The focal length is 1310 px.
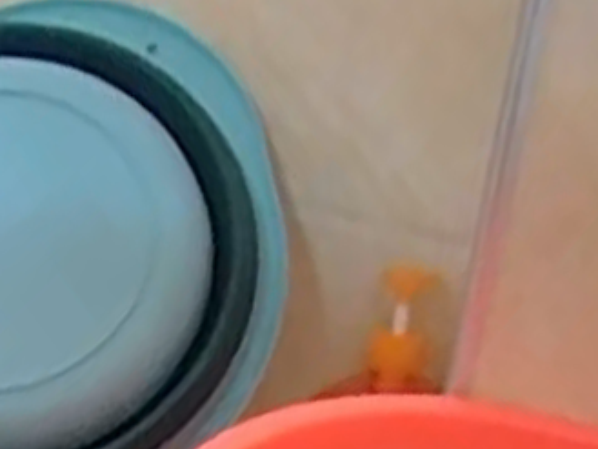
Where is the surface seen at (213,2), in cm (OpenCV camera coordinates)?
(-5.9, -15.4, 91.2)

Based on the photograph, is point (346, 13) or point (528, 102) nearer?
point (528, 102)

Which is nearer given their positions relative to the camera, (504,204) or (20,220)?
(504,204)

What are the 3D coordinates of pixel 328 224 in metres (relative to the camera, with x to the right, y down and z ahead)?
(0.019, 0.000, 0.896)

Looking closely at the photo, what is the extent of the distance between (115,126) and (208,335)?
0.518 ft

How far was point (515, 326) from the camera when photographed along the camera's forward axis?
692 millimetres

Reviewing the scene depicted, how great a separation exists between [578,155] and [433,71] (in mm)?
173

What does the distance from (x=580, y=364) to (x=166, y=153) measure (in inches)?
12.15

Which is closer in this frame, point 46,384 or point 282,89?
point 46,384

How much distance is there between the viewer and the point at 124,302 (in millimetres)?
824

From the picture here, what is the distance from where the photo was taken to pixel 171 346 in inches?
32.07

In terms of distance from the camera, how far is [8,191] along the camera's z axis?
85.0 cm

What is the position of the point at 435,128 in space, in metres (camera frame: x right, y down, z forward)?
(0.082, -0.059, 0.819)

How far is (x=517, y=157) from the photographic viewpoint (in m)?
0.665

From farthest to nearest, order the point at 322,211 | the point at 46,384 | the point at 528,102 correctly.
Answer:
the point at 322,211
the point at 46,384
the point at 528,102

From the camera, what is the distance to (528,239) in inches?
26.52

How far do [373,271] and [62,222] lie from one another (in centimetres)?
20.8

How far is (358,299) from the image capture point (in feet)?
2.872

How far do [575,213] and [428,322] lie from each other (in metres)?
0.228

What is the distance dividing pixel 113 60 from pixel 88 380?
225mm

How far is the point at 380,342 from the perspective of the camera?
34.01 inches

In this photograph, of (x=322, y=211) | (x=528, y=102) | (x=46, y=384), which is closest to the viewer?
(x=528, y=102)

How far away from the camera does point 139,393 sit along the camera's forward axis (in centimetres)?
80.7
